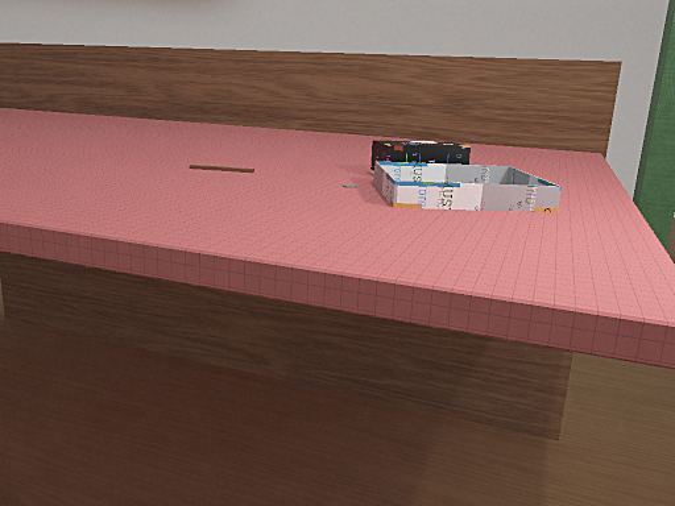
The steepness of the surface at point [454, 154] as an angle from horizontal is 90°.
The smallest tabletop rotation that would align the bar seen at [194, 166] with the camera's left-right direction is 9°.
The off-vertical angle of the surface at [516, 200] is 0°.
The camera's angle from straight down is 74°.
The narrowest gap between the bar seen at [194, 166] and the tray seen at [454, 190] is 17.6 cm.
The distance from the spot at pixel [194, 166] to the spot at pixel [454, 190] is 39.7 cm.
